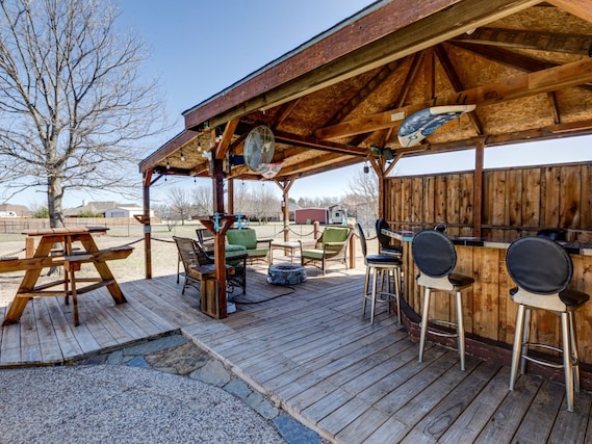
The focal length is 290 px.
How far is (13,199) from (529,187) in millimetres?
9992

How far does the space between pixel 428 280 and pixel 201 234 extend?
5296 mm

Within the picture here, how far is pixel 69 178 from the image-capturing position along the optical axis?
20.7 feet

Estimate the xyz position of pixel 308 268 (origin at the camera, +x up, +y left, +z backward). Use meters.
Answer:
(-1.06, -0.29, -6.55)

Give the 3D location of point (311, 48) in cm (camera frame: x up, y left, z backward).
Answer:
(125, -12, -208)

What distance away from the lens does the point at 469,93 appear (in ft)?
9.67

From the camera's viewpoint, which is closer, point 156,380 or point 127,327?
point 156,380

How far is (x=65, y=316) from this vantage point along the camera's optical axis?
12.4 ft

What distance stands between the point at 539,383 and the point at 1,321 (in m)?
5.56

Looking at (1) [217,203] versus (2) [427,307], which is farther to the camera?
(1) [217,203]

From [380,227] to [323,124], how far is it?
2041mm

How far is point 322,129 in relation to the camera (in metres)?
4.76

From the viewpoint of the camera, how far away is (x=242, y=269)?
4717 millimetres

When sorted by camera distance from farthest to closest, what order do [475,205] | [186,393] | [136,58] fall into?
1. [136,58]
2. [475,205]
3. [186,393]

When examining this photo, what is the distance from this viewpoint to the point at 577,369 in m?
1.99

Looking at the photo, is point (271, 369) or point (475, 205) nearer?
point (271, 369)

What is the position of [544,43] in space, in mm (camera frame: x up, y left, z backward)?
(1528, -2125, -2391)

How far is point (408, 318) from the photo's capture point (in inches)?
117

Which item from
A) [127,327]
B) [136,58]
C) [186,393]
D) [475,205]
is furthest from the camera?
[136,58]

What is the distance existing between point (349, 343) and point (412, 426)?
1.13 m

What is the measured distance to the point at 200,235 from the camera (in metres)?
6.51

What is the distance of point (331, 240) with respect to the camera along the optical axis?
6.29 meters

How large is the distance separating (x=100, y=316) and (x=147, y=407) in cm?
226
